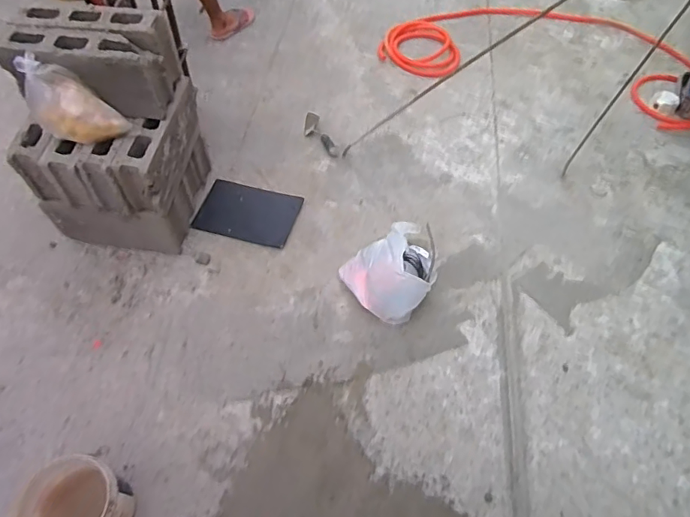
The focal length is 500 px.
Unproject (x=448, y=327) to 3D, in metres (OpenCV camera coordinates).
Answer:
(0.331, 0.221, 1.564)

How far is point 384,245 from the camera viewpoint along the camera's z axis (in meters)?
1.605

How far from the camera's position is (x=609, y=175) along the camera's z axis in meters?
1.969

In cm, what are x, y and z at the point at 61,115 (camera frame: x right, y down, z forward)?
(-75.1, -37.9, 135.1)

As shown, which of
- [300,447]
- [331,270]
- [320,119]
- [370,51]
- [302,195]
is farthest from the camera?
[370,51]

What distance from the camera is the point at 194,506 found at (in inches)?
51.56

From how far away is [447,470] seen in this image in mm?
1317

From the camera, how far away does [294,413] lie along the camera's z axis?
1.418m

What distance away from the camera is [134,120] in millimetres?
1450

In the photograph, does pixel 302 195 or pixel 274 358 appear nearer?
pixel 274 358

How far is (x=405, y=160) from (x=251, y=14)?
3.936 feet

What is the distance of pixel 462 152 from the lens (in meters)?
2.023

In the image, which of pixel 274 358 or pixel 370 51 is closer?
pixel 274 358

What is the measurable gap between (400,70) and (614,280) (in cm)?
131.6

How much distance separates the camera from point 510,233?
69.75 inches

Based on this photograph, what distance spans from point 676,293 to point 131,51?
1.837m

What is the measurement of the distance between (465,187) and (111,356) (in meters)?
1.363

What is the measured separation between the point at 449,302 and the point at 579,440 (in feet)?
1.793

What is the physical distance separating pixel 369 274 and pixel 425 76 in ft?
3.863

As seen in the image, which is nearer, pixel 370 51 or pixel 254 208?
pixel 254 208

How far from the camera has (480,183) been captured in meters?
1.912

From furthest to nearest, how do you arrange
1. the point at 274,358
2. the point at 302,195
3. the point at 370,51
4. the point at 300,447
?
the point at 370,51
the point at 302,195
the point at 274,358
the point at 300,447

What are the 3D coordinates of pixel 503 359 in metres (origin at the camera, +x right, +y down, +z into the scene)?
(0.489, 0.313, 1.506)
